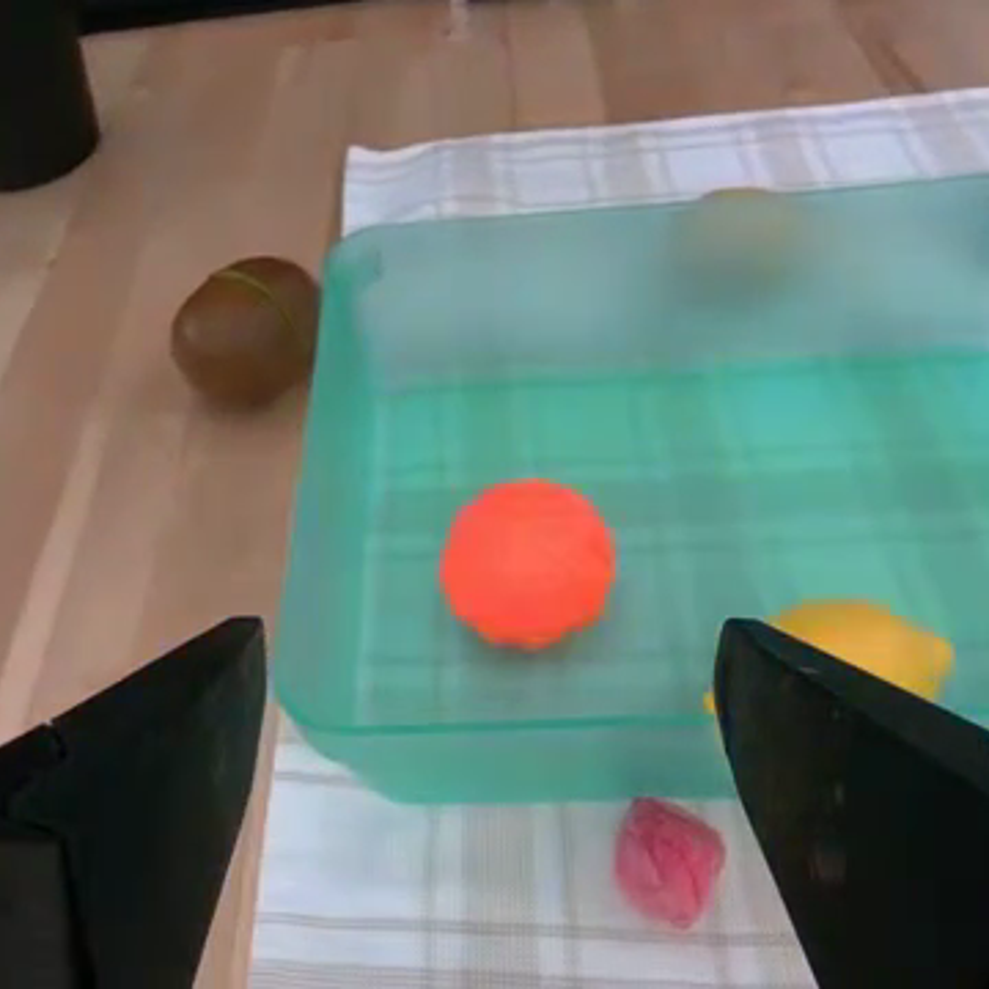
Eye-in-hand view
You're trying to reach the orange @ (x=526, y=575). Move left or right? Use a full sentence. From the hand's current position, the orange @ (x=526, y=575) is to the right.
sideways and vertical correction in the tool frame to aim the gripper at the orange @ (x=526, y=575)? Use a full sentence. It's 21 mm to the right and 51 mm down in the gripper's frame.
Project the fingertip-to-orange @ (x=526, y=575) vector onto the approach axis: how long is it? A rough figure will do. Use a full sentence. Moving straight along its axis, the tool tip reaches the level of the orange @ (x=526, y=575) after 137 mm.
